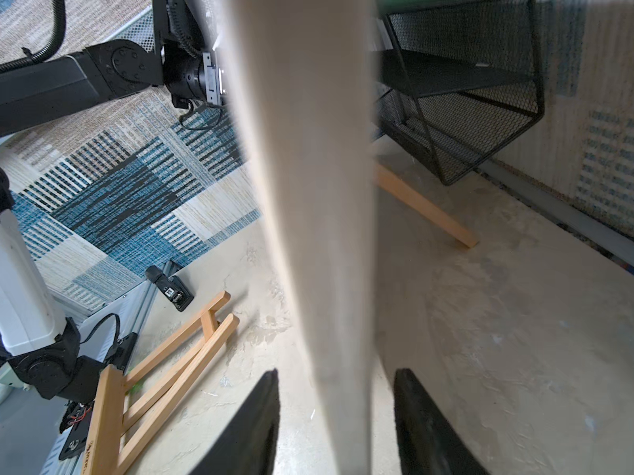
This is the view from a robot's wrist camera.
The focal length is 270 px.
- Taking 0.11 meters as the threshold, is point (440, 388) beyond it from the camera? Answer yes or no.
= yes
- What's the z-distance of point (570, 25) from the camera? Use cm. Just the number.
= 21.4
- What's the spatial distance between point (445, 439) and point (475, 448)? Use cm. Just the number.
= 20.1
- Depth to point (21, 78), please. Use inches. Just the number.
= 13.4
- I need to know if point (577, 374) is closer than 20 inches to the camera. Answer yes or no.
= yes
